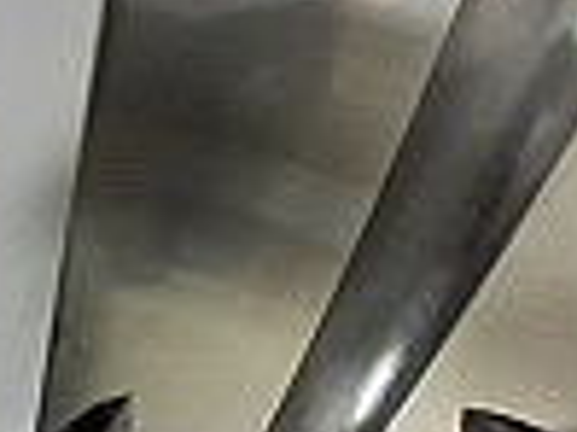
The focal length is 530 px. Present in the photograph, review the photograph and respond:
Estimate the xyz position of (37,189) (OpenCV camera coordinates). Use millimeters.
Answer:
(-47, -5, 93)

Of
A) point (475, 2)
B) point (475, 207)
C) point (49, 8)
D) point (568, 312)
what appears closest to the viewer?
point (49, 8)

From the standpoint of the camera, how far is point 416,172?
151 millimetres

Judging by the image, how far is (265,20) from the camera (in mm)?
116

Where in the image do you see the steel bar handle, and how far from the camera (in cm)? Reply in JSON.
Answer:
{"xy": [457, 183], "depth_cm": 14.6}

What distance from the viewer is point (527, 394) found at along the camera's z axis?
92.1 cm

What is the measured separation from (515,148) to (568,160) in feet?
2.352

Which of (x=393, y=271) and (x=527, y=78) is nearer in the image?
(x=527, y=78)

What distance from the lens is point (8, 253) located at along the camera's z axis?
0.098 m

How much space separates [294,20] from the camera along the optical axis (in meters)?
0.117

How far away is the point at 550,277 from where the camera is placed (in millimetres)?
844

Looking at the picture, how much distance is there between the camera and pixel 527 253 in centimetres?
85.0

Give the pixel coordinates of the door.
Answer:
(224, 108)

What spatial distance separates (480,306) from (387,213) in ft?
2.658

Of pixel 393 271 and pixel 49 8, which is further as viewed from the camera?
pixel 393 271

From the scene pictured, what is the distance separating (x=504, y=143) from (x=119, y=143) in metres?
0.096

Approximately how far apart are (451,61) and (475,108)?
0.013 m

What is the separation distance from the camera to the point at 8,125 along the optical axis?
0.273ft

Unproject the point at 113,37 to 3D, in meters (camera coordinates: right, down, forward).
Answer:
(-0.039, -0.040, 0.113)
